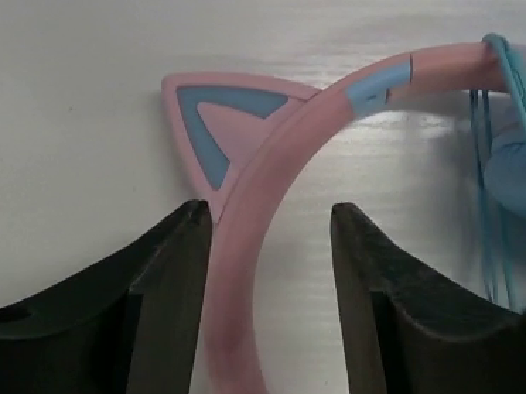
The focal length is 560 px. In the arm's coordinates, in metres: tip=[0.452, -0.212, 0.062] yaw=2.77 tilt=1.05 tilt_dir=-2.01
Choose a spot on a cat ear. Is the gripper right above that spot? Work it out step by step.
Cat ear: at (224, 115)
Going straight down, the gripper lands at: (264, 214)
Gap right in the image ≈ -0.012 m
Gap up in the image ≈ 0.032 m
Image right, in the arm's axes = (cos(yaw), sin(yaw)) = (cos(2.77), sin(2.77)) = (-0.932, 0.363)
Image up, in the arm's axes = (-sin(yaw), cos(yaw)) = (-0.363, -0.932)
Move = gap right * image right + gap up * image up = -0.012 * (-0.932, 0.363) + 0.032 * (-0.363, -0.932) = (0.000, -0.034) m
Goal = tip + move = (0.452, -0.212) + (0.000, -0.034) = (0.452, -0.246) m
Length of the move = sqrt(0.000^2 + (-0.034)^2) = 0.034 m
Lined up (within 0.02 m)? 0.034 >= 0.02, so no
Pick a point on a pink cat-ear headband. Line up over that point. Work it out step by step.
Pink cat-ear headband: at (246, 130)
Going straight down, the gripper lands at: (264, 214)
Gap right in the image ≈ -0.005 m
Gap up in the image ≈ 0.026 m
Image right, in the arm's axes = (cos(yaw), sin(yaw)) = (cos(2.77), sin(2.77)) = (-0.932, 0.363)
Image up, in the arm's axes = (-sin(yaw), cos(yaw)) = (-0.363, -0.932)
Move = gap right * image right + gap up * image up = -0.005 * (-0.932, 0.363) + 0.026 * (-0.363, -0.932) = (-0.005, -0.026) m
Goal = tip + move = (0.452, -0.212) + (-0.005, -0.026) = (0.447, -0.238) m
Length of the move = sqrt((-0.005)^2 + (-0.026)^2) = 0.026 m
Lined up before the move (within 0.02 m)? 0.026 >= 0.02, so no
